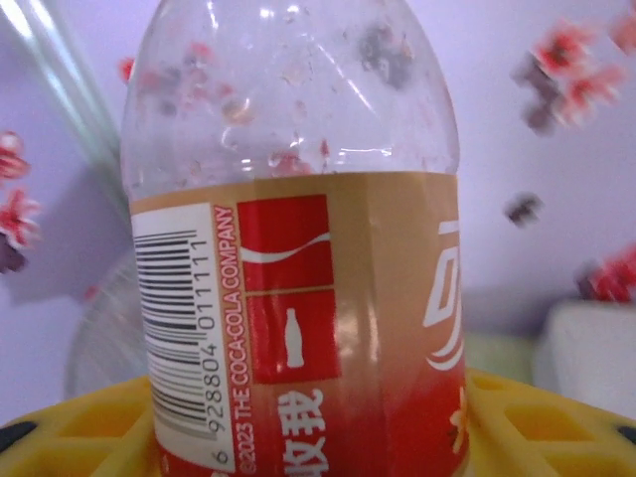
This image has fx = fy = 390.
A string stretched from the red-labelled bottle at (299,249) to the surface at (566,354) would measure 0.50 m.
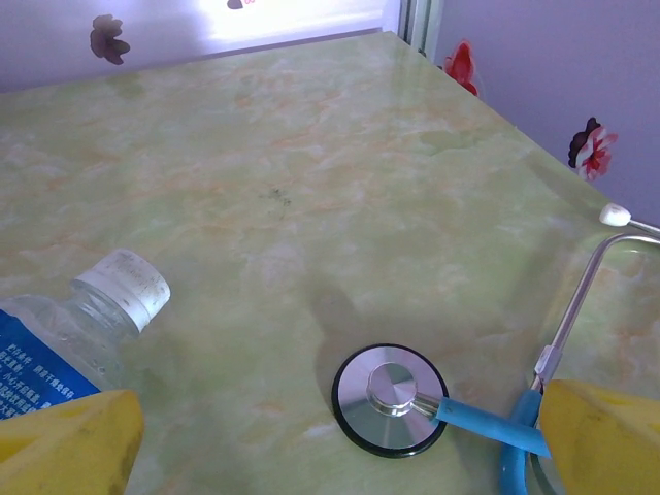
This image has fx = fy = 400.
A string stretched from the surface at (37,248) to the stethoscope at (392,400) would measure 0.21 m.
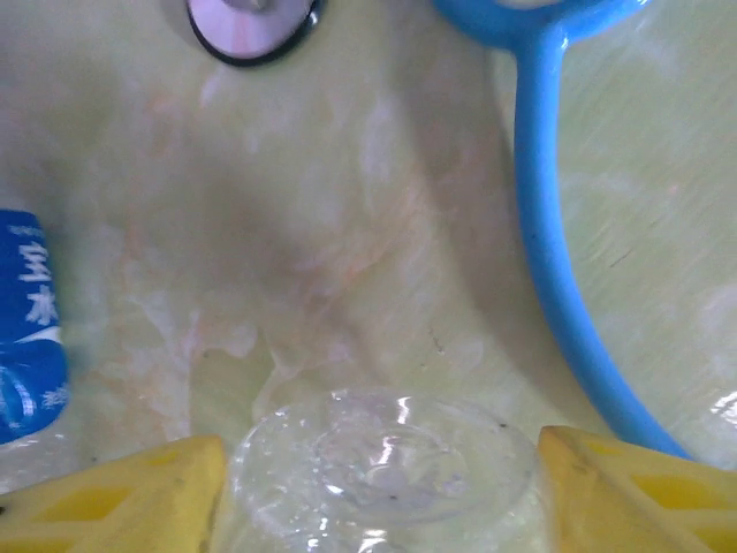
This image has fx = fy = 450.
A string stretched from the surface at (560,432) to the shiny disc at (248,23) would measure 0.13 m.
